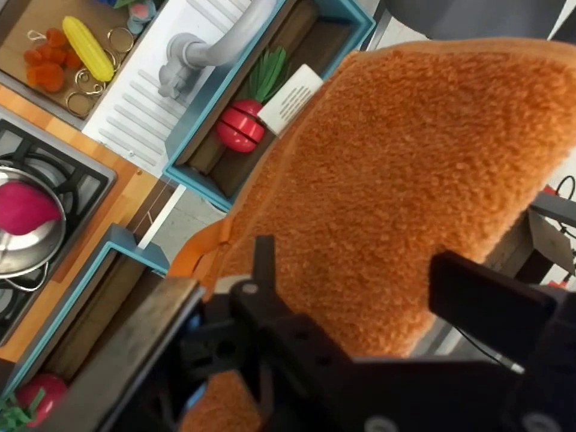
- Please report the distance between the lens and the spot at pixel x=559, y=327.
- The spot at pixel x=559, y=327 sits about 10.0 centimeters away.
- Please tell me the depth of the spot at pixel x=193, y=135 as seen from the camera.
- Roughly 43.5 centimeters.
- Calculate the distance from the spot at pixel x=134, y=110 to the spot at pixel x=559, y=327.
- Approximately 53.8 centimeters.
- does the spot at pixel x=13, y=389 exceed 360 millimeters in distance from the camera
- Yes
